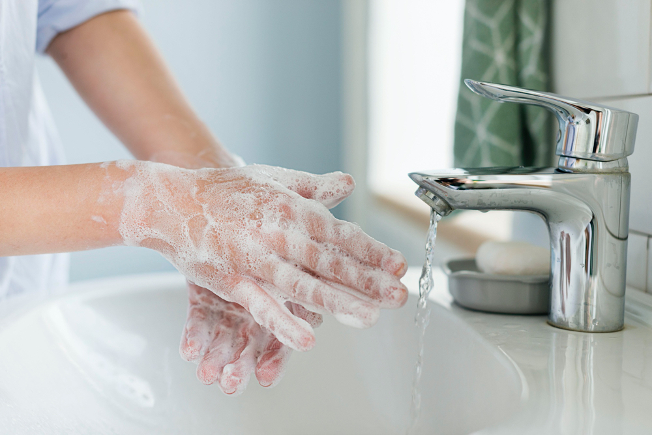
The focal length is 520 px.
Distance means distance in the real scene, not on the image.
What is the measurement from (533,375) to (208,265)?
0.75 ft

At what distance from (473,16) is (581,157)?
384 mm

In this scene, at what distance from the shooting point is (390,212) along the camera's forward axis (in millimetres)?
1531

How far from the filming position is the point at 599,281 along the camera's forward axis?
0.40m

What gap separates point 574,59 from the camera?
599mm

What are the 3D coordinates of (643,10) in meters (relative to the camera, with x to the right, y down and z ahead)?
(0.29, -0.19, 0.47)

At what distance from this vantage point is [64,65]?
671 mm

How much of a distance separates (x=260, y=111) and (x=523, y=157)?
1.37 metres

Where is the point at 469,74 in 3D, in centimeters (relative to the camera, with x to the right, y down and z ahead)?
(20, -20, 71)

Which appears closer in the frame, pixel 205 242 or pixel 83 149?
pixel 205 242

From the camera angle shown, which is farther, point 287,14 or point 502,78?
point 287,14

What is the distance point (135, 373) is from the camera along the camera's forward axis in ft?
1.73

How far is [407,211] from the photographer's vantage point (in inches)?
53.4

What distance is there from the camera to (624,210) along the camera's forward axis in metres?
0.40

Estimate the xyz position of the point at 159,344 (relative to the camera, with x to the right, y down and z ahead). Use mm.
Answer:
(-180, 137, 562)

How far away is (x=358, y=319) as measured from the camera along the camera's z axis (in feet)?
1.01

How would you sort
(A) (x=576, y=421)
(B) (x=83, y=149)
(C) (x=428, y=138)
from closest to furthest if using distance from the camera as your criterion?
(A) (x=576, y=421) < (C) (x=428, y=138) < (B) (x=83, y=149)

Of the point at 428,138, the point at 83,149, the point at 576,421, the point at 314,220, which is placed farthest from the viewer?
the point at 83,149

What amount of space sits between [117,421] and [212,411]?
88mm

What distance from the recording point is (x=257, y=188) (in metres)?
0.36

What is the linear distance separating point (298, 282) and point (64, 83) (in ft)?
5.49

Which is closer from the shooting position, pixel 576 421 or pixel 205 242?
pixel 576 421

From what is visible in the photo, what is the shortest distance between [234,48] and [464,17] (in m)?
1.29
